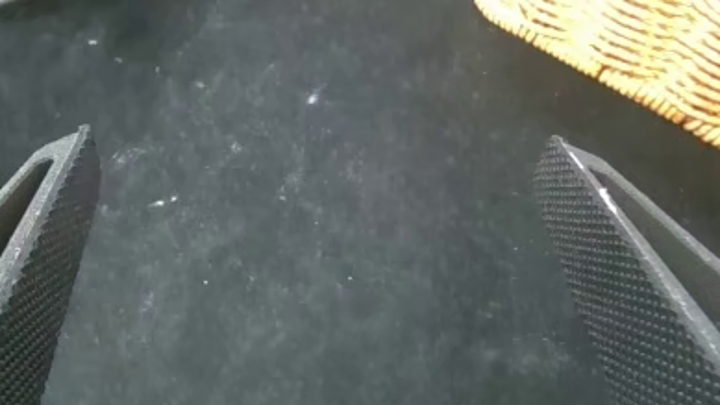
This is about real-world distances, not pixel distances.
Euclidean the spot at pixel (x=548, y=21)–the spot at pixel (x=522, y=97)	2.9 cm
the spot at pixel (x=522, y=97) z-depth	23.7 cm
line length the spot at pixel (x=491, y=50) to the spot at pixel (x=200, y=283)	14.6 cm
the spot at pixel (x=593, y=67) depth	23.3 cm
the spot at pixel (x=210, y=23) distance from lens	27.1 cm
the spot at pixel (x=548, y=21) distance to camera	23.2 cm
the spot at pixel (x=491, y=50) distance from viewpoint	24.7 cm
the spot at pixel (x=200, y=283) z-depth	21.8 cm
